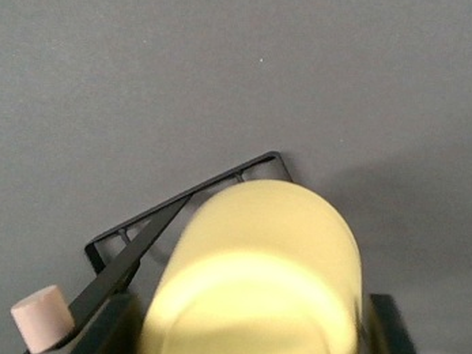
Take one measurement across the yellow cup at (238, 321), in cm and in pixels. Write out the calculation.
True span ≈ 5.5 cm
Endpoints: (144, 321), (361, 321)
Span in the image = 361 - 144 = 217 px
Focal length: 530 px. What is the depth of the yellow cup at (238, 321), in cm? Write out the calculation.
Depth = focal length * true span / span in the image = 530 * 5.5 / 217 = 13.4 cm
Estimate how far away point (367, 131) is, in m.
0.31
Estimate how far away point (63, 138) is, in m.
0.32
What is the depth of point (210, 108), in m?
0.31
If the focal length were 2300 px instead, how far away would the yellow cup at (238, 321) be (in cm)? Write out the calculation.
Depth = focal length * true span / span in the image = 2300 * 5.5 / 217 = 58.3 cm
